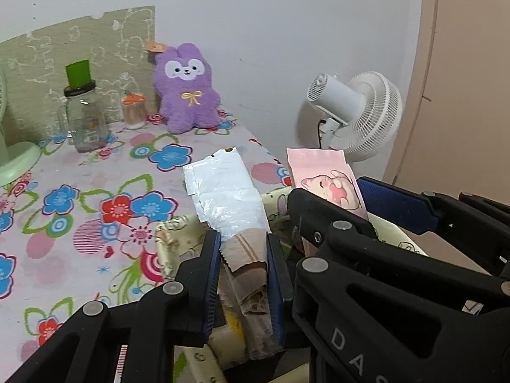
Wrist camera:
The purple plush is roughly 12.1 cm across.
Judging by eye, the purple plush is 54.7 cm from the camera.
